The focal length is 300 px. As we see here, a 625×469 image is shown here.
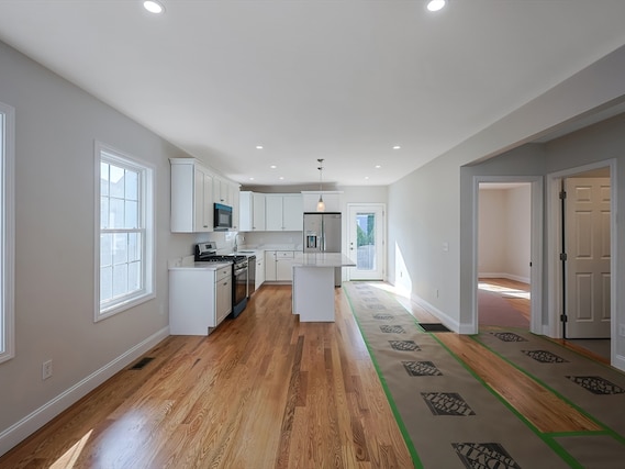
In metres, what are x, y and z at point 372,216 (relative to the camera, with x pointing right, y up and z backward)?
(1.63, 0.47, -7.98)

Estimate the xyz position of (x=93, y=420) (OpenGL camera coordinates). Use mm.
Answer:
(-1628, -1384, -2180)

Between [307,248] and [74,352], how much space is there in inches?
200

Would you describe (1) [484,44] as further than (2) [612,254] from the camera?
No

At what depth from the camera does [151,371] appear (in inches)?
116

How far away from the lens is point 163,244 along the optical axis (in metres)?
3.83

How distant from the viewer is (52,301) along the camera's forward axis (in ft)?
7.25

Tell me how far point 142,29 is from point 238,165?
358cm

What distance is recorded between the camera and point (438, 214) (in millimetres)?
4675

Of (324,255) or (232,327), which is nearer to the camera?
(232,327)

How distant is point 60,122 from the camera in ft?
7.52

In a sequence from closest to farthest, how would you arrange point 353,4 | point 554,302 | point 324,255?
1. point 353,4
2. point 554,302
3. point 324,255

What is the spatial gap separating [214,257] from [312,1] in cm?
412

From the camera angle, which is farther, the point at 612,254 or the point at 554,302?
the point at 554,302

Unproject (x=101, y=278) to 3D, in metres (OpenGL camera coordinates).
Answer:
(-2.07, -0.43, -2.88)

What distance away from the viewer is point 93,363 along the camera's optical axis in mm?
2619

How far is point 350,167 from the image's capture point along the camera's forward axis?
559cm

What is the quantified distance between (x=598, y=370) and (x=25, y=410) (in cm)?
487

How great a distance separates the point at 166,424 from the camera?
2.13m

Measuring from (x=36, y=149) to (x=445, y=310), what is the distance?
4.93m

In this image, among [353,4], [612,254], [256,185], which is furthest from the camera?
[256,185]

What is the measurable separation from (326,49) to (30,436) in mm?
3276

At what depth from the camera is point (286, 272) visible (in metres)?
7.47
